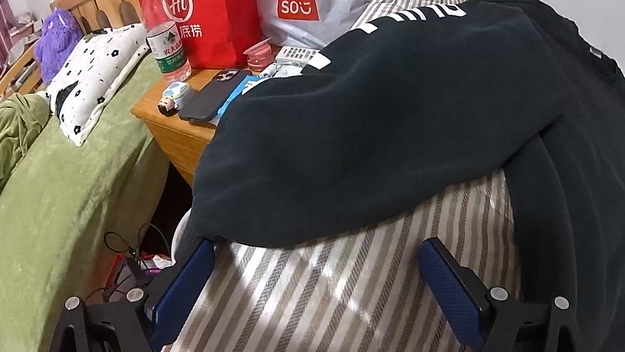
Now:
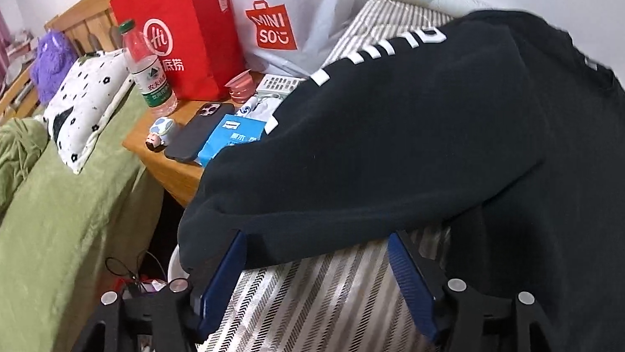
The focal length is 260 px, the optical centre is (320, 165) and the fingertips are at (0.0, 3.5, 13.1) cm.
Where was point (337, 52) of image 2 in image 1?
[370, 14]
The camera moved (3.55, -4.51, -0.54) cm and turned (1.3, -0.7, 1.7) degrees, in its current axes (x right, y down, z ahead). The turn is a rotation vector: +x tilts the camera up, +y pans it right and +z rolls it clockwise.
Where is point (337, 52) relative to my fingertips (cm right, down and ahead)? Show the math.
Match in image 1: (370, 14)
Lens distortion: too large to triangulate
Depth: about 27.2 cm
Right of the camera: about 1.9 cm
Down from the camera: about -12.8 cm
Offset = (right, down, depth) - fingertips = (1.9, -12.8, 27.2) - (0.0, 3.5, 13.1) = (1.9, -16.3, 14.1) cm
Between the fingers? no
